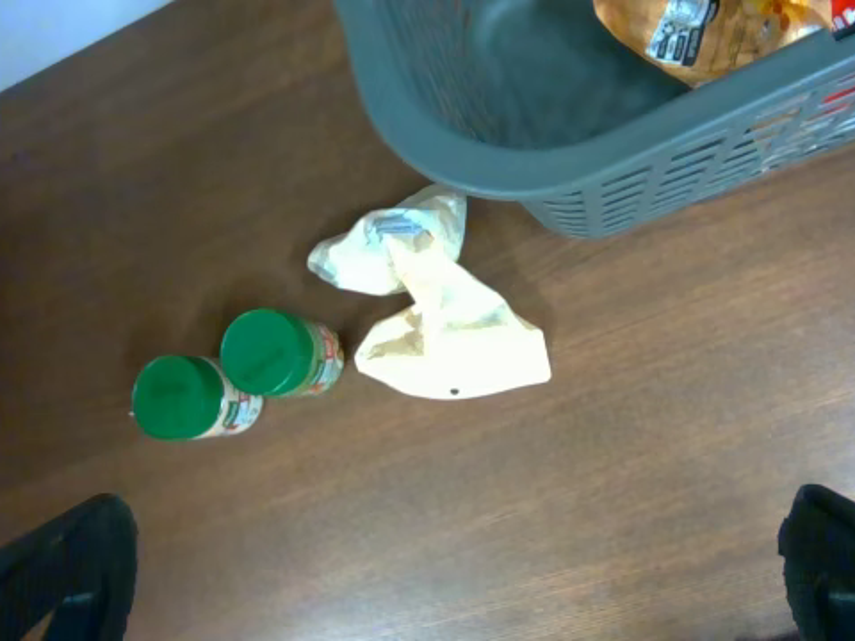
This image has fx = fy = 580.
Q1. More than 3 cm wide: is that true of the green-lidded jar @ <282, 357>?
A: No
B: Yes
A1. B

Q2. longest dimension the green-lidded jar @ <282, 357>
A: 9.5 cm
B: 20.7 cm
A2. A

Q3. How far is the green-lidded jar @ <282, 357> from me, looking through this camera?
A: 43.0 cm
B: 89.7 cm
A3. A

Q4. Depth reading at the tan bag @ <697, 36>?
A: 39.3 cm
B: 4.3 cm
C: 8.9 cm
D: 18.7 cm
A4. A

